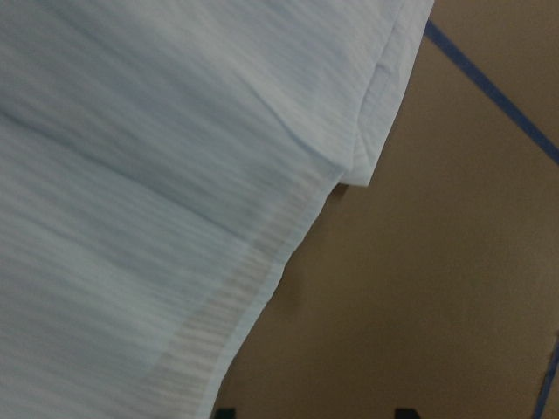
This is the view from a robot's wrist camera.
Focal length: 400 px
What's the z-distance of pixel (315, 305) from the camera in millimetres? Use a full sentence.
Answer:
The camera depth at pixel (315, 305) is 210 millimeters.
How far from the camera would you say pixel (28, 133) is in millimetres? Use a full sentence.
Answer:
Looking through the camera, pixel (28, 133) is about 149 millimeters away.
Tell me if pixel (23, 349) is nearer to the camera than 200 millimeters. Return a boolean.
Answer:
True
Depth to pixel (160, 276), please. I need it in millimetres. Use a full sentence.
Answer:
The camera is separated from pixel (160, 276) by 175 millimeters.
Tell me the distance from the camera to pixel (269, 245). I need it in millimetres. Use a full sentence.
Answer:
From where the picture was taken, pixel (269, 245) is about 197 millimeters away.
How far away from the viewer does pixel (366, 303) sit in millimetres? Use a full sentence.
Answer:
Looking through the camera, pixel (366, 303) is about 224 millimeters away.
How far does the camera sit from pixel (353, 369) in millimetres? Use a full sentence.
Answer:
In camera coordinates, pixel (353, 369) has a depth of 220 millimeters.
